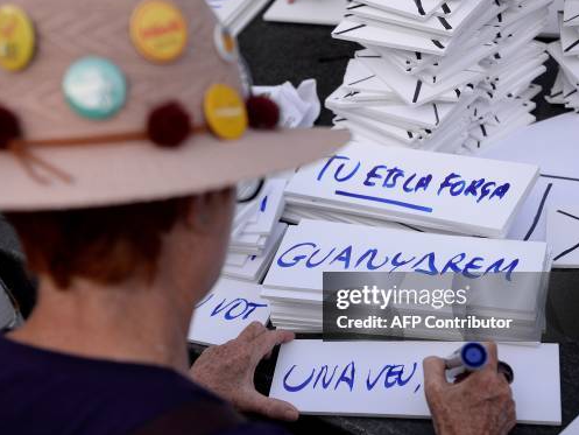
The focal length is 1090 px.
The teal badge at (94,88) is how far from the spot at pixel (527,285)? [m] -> 0.547 m.
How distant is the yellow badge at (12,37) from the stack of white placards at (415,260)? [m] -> 0.544 m.
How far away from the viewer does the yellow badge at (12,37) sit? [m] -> 0.782 m.
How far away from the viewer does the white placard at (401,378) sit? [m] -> 1.092 m.
